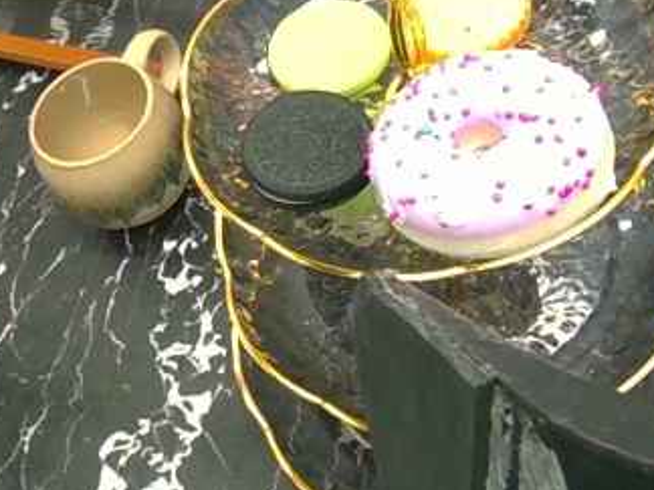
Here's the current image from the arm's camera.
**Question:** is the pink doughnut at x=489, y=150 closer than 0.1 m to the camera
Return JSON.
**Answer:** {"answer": false}

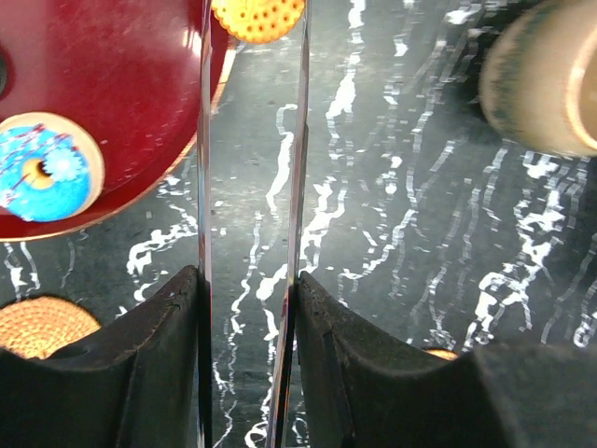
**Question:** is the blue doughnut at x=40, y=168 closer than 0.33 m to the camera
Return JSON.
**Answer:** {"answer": true}

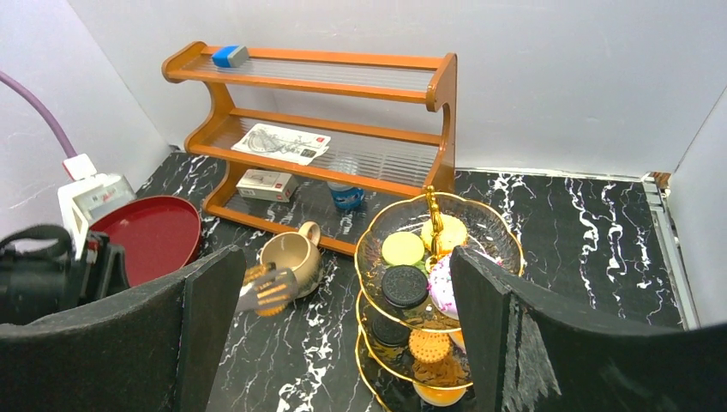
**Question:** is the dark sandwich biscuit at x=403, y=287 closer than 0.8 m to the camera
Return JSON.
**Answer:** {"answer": true}

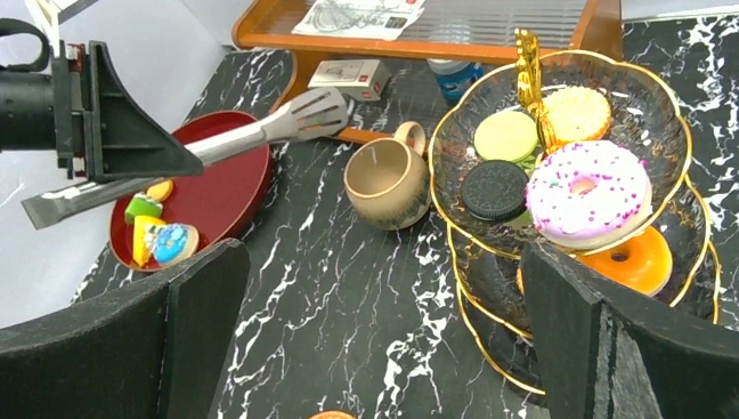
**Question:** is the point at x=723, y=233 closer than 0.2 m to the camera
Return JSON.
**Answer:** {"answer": false}

